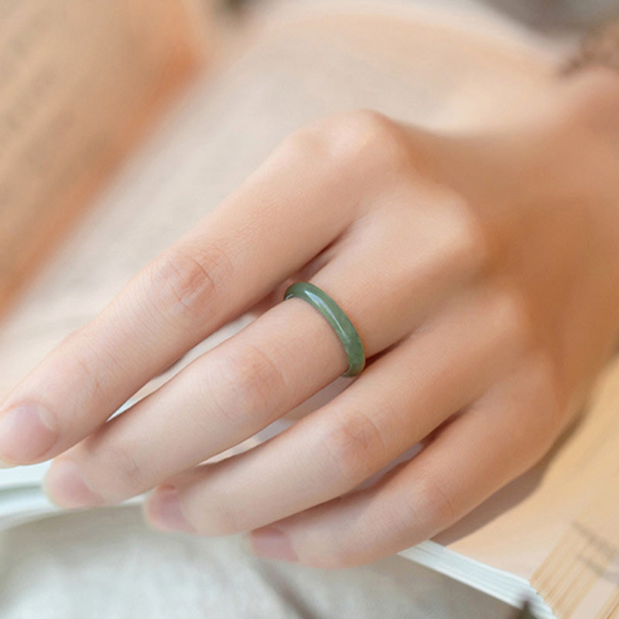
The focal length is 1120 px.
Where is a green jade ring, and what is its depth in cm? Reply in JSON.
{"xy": [333, 321], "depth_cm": 21.1}
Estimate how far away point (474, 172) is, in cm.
24.4
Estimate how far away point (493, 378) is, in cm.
22.5
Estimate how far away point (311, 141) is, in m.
0.226
